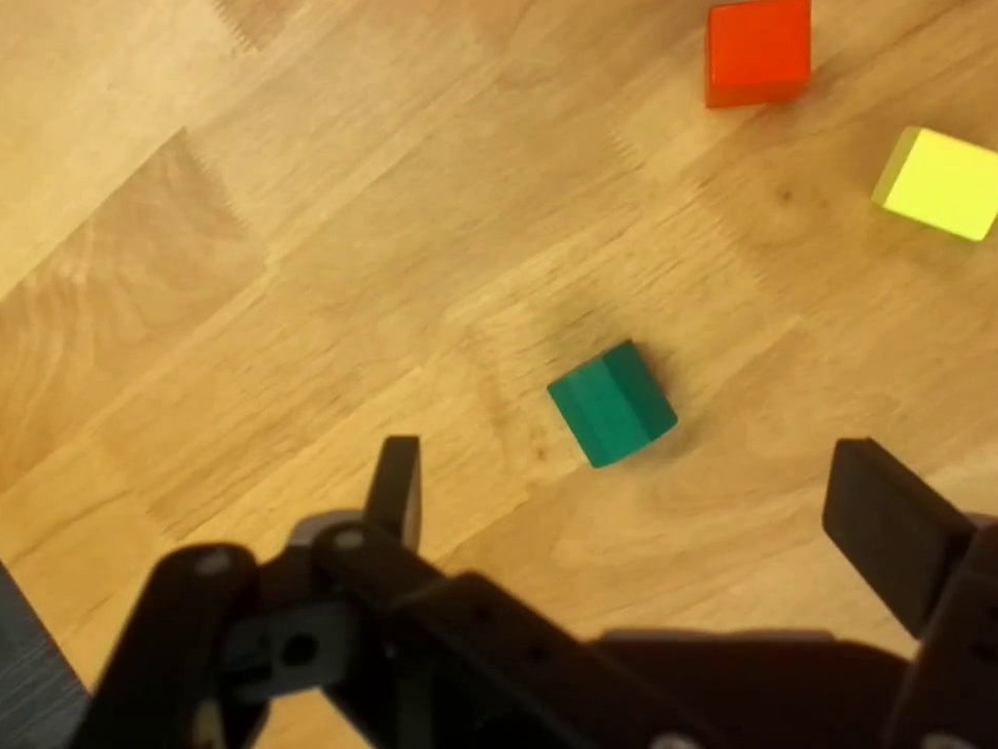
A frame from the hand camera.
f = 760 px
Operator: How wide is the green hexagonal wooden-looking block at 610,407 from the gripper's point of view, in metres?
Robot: about 0.038 m
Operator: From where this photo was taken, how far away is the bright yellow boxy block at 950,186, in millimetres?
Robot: about 256 mm
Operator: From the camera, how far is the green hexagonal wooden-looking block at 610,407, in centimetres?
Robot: about 28.3 cm
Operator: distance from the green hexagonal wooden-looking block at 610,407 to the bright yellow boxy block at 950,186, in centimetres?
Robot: about 13.6 cm
